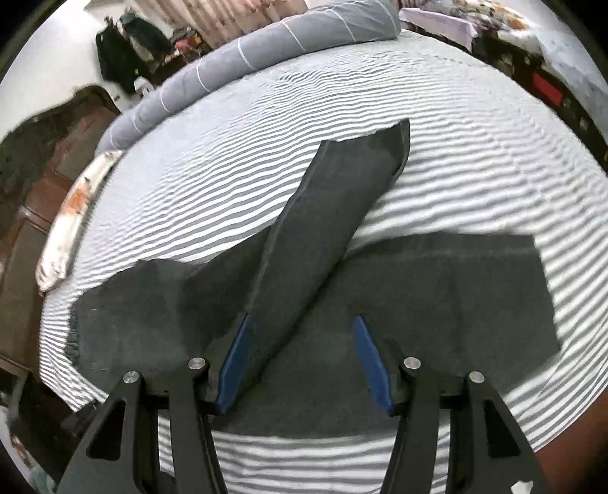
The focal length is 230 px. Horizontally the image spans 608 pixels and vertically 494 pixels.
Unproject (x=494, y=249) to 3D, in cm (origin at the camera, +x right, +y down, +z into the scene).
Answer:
(18.9, -0.8, 17.3)

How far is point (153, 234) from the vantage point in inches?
13.70

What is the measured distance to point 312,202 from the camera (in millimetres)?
243

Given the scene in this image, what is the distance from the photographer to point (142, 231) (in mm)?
368

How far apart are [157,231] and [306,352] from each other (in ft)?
1.057

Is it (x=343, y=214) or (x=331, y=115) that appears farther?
(x=331, y=115)

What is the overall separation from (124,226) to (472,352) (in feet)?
2.055

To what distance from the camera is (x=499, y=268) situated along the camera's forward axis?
0.539 feet

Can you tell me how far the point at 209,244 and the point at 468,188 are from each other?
0.326m

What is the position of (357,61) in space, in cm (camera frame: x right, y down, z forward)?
(14.8, -53.1, 45.1)

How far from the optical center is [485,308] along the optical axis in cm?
15.7

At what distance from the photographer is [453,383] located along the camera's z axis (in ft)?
0.215

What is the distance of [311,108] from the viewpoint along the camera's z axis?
36.6 centimetres

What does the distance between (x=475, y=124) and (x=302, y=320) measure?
0.382m

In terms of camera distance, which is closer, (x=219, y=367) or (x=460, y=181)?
(x=219, y=367)

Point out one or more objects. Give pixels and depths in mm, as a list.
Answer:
- striped bed sheet (474, 171): 214 mm

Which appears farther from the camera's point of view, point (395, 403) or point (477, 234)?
point (477, 234)

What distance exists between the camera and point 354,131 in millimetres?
302
